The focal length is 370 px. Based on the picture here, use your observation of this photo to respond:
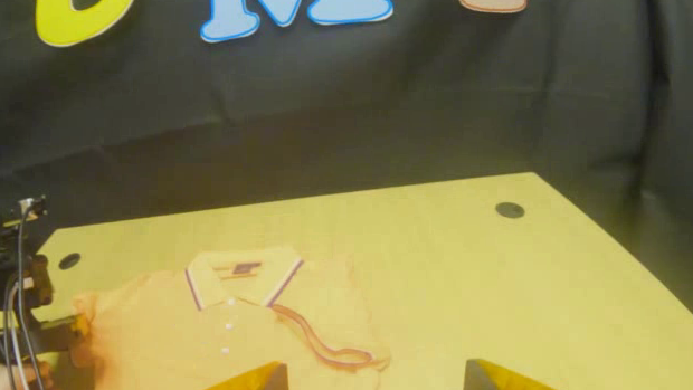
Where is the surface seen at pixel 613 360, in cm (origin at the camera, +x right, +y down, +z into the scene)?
(29.3, 20.5, 27.1)

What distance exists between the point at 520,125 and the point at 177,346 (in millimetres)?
718

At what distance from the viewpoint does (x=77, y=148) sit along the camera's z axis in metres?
0.590

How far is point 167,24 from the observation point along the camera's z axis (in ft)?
1.698

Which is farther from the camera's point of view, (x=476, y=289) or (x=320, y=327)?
(x=476, y=289)

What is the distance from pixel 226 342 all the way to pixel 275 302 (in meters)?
0.084

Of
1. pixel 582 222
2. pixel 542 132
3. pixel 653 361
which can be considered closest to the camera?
pixel 653 361

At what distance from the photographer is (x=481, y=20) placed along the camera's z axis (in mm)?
545

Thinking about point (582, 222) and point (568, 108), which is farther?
point (568, 108)

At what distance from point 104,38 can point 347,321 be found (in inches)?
27.65

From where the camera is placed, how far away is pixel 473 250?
0.482 meters

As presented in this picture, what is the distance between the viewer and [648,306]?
1.049 feet

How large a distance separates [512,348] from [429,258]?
0.189 metres

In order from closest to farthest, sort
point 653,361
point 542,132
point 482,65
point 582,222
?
point 653,361, point 582,222, point 482,65, point 542,132

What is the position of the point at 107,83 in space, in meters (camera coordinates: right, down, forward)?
(-0.467, -0.253, 0.547)

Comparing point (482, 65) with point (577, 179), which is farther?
point (577, 179)

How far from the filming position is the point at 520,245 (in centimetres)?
48.1

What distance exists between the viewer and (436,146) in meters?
0.659

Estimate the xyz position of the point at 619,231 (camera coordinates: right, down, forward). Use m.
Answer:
(0.630, 0.086, 0.645)

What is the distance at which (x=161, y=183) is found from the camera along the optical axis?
2.117 feet

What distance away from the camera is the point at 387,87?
1.984 feet

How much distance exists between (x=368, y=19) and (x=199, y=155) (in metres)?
0.412

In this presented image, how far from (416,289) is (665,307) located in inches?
14.06
